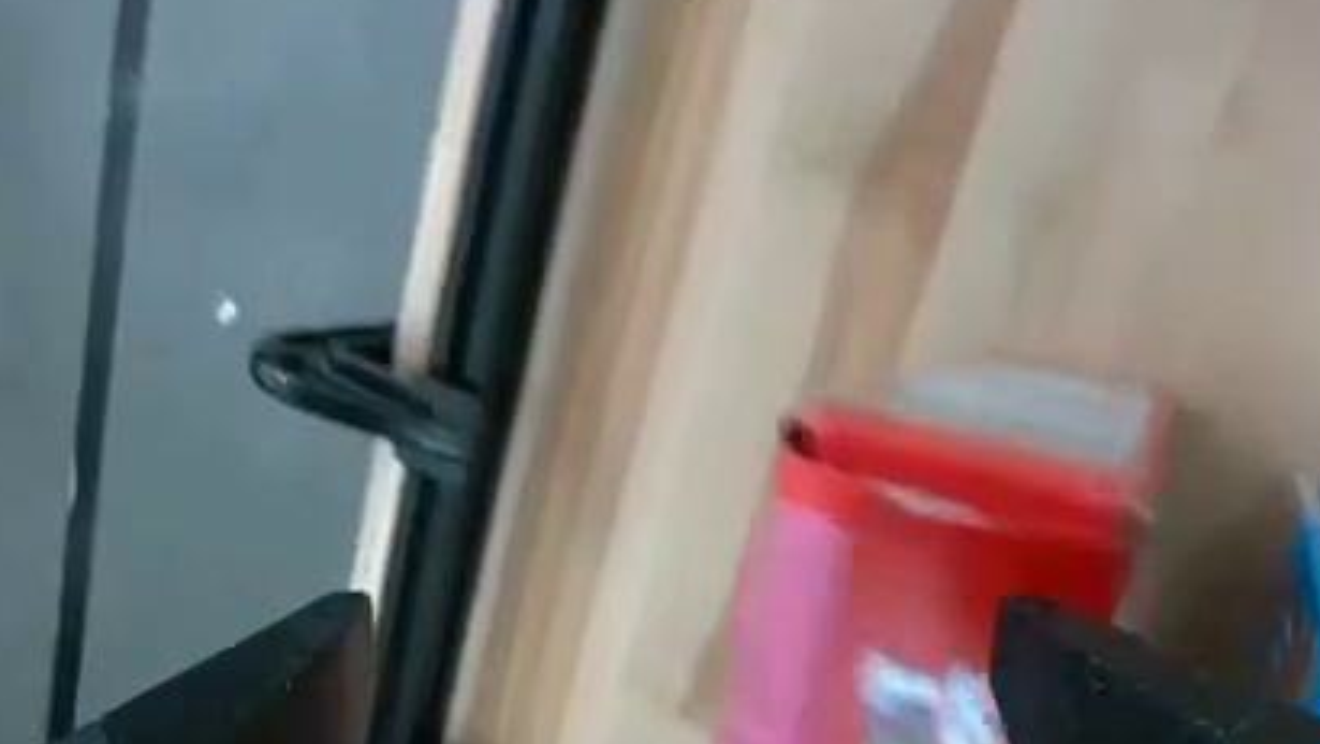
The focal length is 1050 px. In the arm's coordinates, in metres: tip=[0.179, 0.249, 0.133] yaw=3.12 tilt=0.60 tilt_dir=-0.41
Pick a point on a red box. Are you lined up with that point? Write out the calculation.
Red box: pixel (964, 497)
Going straight down, the gripper lands at: (762, 607)
Offset right in the image ≈ 0.022 m
Offset up in the image ≈ 0.014 m
Image right, in the arm's axes = (cos(yaw), sin(yaw)) = (cos(3.12), sin(3.12)) = (-1.000, 0.022)
Image up, in the arm's axes = (-sin(yaw), cos(yaw)) = (-0.022, -1.000)
Move = offset right · image right + offset up · image up = 0.022 · (-1.000, 0.022) + 0.014 · (-0.022, -1.000) = (-0.022, -0.014) m
Target = tip + move = (0.179, 0.249) + (-0.022, -0.014) = (0.157, 0.235) m
Length of the move = √((-0.022)² + (-0.014)²) = 0.026 m
Lined up (within 0.02 m)? 0.026 ≥ 0.02, so no
